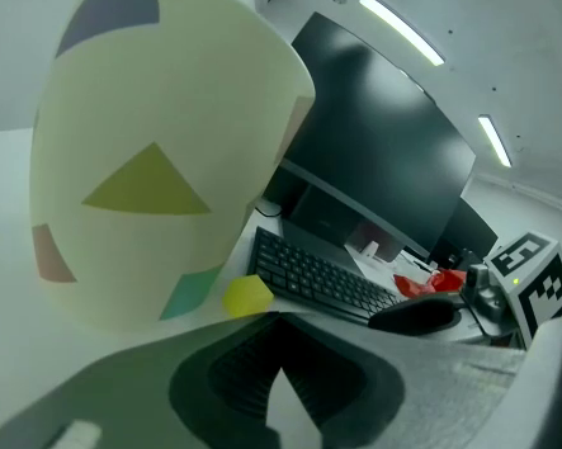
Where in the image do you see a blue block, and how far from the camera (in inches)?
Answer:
I don't see a blue block.
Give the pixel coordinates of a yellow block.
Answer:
column 246, row 296
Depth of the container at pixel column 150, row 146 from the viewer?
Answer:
Somewhere near 2.3 inches.
